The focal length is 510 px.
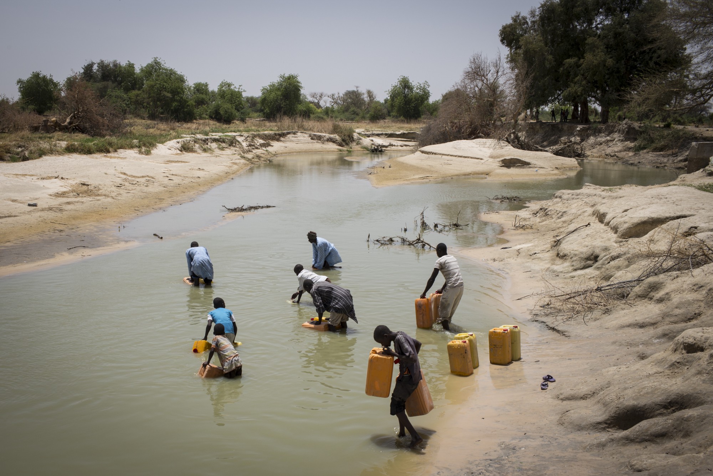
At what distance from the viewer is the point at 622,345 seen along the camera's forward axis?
20.4 feet

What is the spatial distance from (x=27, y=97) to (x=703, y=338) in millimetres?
50836

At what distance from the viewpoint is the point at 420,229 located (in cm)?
1614

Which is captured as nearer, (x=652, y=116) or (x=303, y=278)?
(x=303, y=278)

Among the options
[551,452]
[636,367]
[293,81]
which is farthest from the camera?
[293,81]

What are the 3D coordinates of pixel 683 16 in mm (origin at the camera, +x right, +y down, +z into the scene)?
(19538, -13234, 30328)

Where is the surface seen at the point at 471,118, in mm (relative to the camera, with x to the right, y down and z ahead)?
(9419, -9769, 41469)

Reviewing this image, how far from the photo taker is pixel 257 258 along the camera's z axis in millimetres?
12656

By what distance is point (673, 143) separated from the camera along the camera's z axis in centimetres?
3591

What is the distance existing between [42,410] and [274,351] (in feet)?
9.61

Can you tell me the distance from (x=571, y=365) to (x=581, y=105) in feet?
145

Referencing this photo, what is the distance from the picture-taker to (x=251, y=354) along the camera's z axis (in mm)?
7348

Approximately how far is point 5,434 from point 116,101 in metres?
48.1

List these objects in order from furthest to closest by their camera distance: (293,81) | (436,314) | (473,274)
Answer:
(293,81), (473,274), (436,314)

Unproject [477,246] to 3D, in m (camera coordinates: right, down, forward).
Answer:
(3.36, 0.22, 14.08)

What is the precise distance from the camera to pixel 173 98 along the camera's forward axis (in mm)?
50938

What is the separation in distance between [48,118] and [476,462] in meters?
33.5

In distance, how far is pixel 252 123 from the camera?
58188mm

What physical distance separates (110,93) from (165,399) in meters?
51.6

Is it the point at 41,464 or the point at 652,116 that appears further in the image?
the point at 652,116

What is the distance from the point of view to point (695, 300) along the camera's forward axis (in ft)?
20.7

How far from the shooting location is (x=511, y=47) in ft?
158
